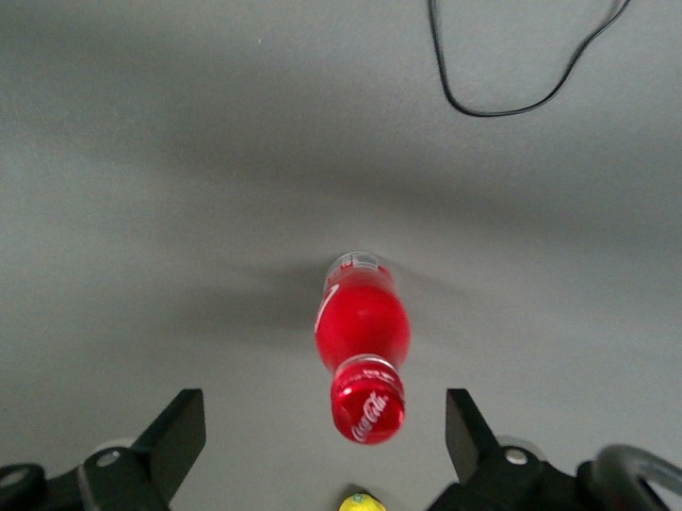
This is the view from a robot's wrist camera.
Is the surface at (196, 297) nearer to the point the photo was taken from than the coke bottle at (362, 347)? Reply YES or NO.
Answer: NO
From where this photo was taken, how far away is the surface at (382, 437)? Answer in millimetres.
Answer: approx. 148 mm
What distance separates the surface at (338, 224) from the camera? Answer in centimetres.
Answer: approx. 31.1 cm
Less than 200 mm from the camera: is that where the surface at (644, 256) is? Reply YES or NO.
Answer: NO
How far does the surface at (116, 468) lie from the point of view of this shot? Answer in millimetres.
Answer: approx. 92 mm
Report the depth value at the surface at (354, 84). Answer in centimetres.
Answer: approx. 29.1 cm
